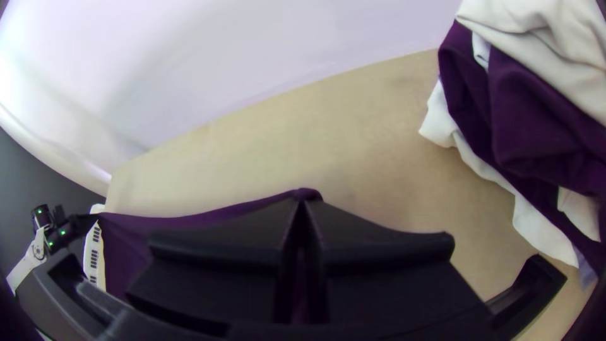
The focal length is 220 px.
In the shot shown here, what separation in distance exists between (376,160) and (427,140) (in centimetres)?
4.9

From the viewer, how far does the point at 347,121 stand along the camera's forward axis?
0.211 m

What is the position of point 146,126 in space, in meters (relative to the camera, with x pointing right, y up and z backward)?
(-0.431, 0.050, -0.478)

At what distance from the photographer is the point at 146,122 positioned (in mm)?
464

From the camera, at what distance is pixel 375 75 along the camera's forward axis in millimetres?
221

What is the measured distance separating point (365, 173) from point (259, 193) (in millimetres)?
109

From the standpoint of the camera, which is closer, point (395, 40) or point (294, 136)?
point (294, 136)

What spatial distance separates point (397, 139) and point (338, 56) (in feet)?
0.663

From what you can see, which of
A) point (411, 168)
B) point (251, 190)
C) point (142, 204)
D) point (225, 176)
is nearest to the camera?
point (411, 168)

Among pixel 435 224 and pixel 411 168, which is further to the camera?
pixel 411 168

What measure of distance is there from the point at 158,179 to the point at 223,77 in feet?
0.741

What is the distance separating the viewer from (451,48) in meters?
0.084

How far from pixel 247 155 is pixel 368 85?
0.523ft

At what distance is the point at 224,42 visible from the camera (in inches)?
11.76

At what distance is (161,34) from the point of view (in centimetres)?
26.5

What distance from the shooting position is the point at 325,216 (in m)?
0.069

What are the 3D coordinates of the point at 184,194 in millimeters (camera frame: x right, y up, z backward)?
(-175, -72, -279)

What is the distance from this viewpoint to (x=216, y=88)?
1.253 ft

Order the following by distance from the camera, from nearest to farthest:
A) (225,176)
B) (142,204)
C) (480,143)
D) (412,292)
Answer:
1. (412,292)
2. (480,143)
3. (225,176)
4. (142,204)

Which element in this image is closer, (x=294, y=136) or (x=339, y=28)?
(x=294, y=136)

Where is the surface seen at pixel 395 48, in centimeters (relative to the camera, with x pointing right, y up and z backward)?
(14.7, 15.4, -30.1)

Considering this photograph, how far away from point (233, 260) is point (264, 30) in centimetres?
31.7

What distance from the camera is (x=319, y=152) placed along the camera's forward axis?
0.688 ft
